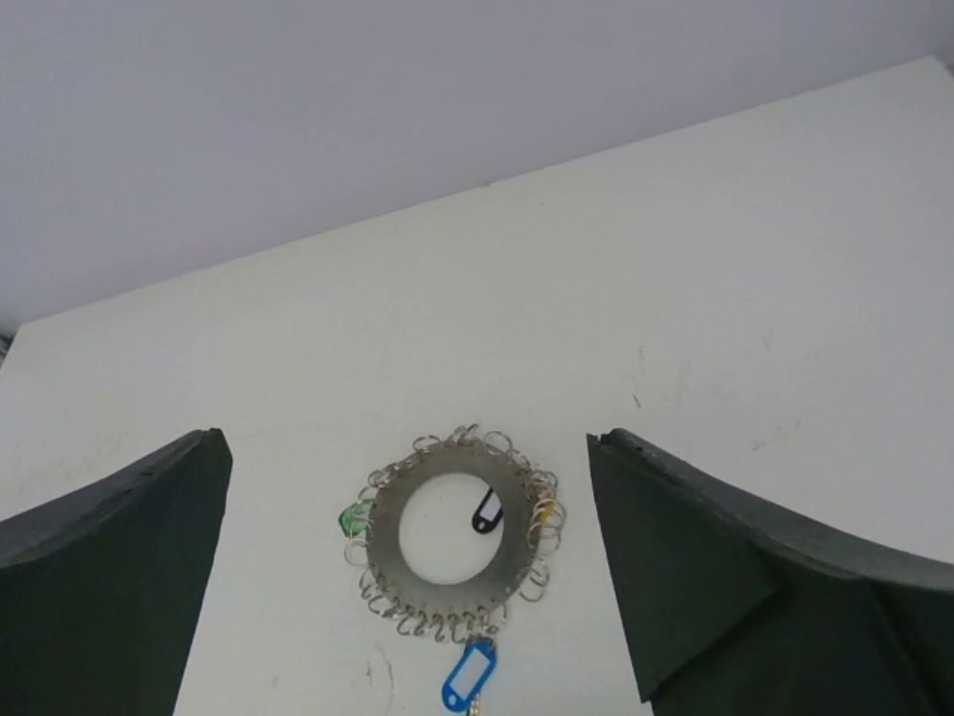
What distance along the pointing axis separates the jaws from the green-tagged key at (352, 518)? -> Roughly 15.8 centimeters
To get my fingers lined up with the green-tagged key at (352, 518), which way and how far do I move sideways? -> 4.8 centimeters to the left
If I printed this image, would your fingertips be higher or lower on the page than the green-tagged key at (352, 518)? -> Higher
